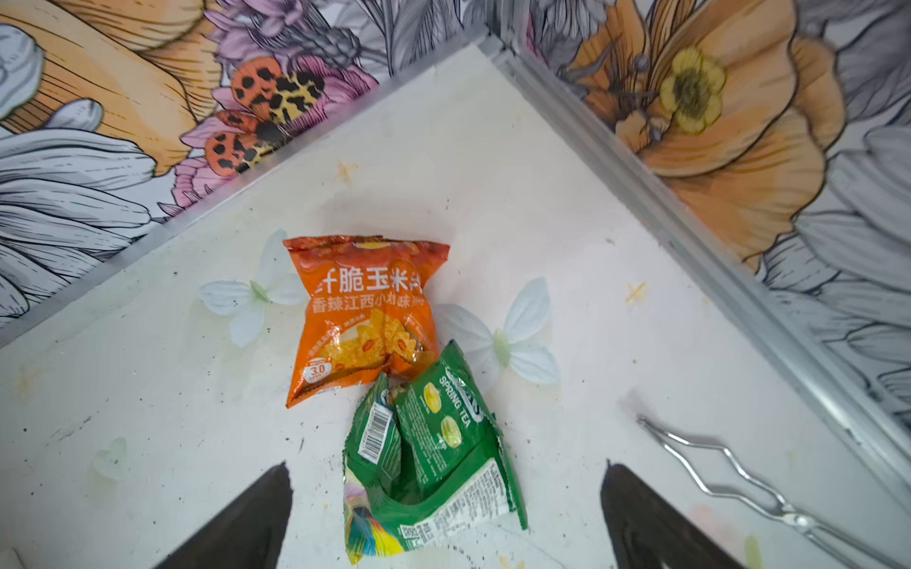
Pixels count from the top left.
Query: If fog creeps into the image from the top edge, which of the orange snack packet near column 368, row 326 or the green packet near column 428, row 471 is swallowed first?
a: the green packet
b: the orange snack packet
Result: b
Query: Quick one, camera's view: which side of the orange snack packet near column 368, row 326 is closer to the gripper, left or right?
a: left
b: right
Result: b
